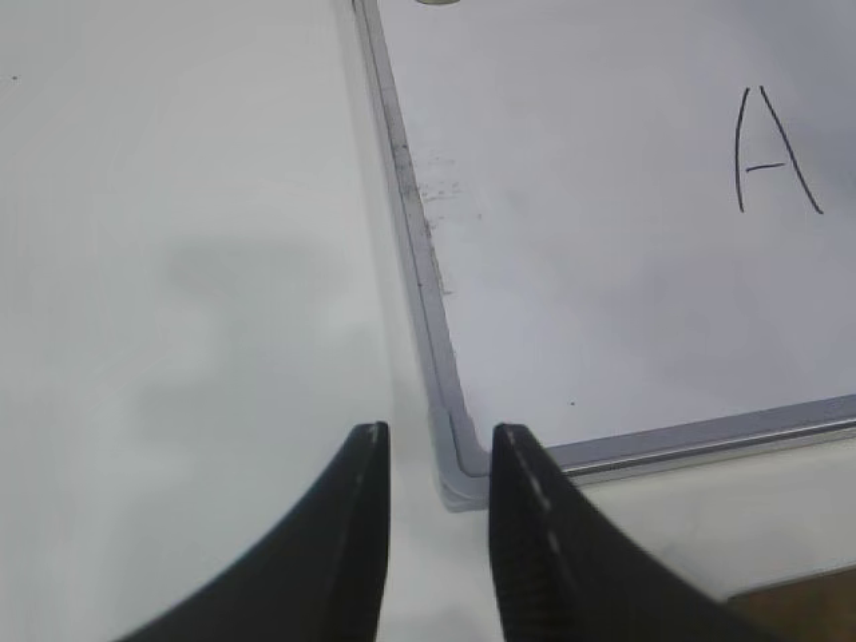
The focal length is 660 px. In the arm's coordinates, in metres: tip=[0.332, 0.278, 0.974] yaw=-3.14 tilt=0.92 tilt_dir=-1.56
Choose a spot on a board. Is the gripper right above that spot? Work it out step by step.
Board: at (602, 268)
Going straight down, the gripper lands at: (434, 604)
Error right in the image ≈ 0.091 m
Error up in the image ≈ 0.169 m
Image right, in the arm's axes = (cos(yaw), sin(yaw)) = (cos(-3.14), sin(-3.14)) = (-1.000, -0.002)
Image up, in the arm's axes = (-sin(yaw), cos(yaw)) = (0.002, -1.000)
Move = error right × image right + error up × image up = 0.091 × (-1.000, -0.002) + 0.169 × (0.002, -1.000) = (-0.091, -0.169) m
Target = tip + move = (0.332, 0.278) + (-0.091, -0.169) = (0.241, 0.109) m
Length of the move = √((-0.091)² + (-0.169)²) = 0.192 m
Lined up (within 0.02 m)? 0.192 ≥ 0.02, so no
